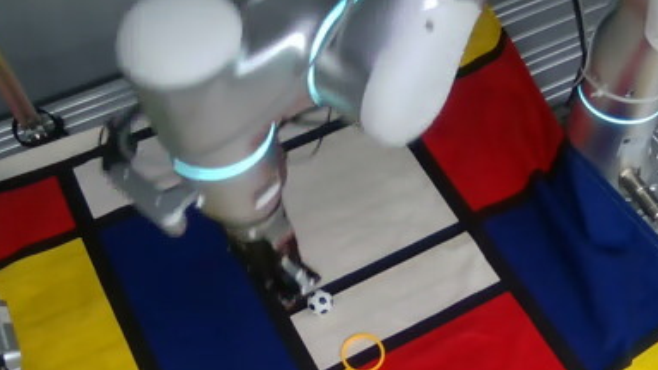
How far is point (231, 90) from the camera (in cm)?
61.8
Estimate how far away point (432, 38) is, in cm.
60.5
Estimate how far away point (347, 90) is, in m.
0.624
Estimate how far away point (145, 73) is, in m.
0.583
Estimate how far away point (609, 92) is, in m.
1.044
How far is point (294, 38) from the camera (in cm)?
61.9
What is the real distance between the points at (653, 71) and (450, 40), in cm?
47.2
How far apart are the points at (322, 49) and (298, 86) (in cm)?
4.1
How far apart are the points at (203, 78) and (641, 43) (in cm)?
58.4
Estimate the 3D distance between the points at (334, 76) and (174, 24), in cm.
12.7
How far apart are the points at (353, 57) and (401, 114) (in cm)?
5.7
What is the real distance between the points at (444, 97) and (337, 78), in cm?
9.2
